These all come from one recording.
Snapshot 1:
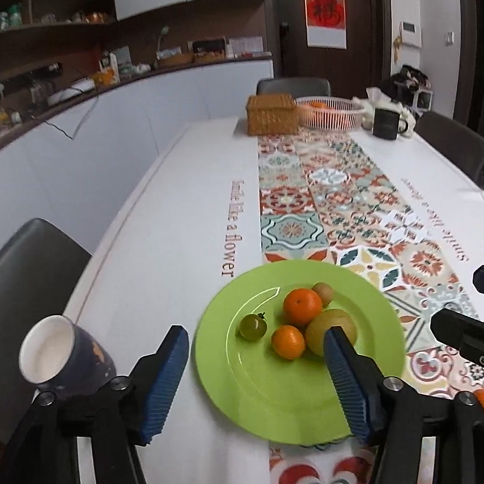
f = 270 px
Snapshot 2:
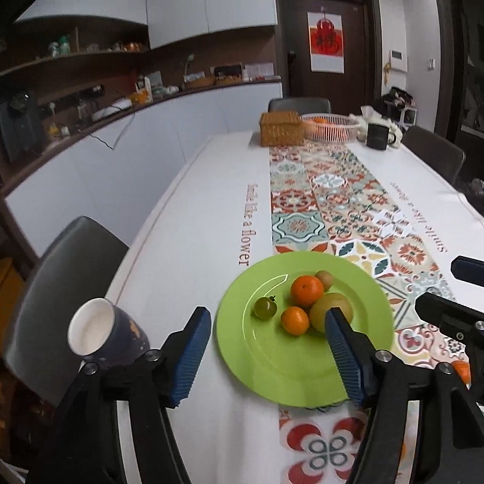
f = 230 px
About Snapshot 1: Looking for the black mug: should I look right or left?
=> Right
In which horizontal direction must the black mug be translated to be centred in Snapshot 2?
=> Left
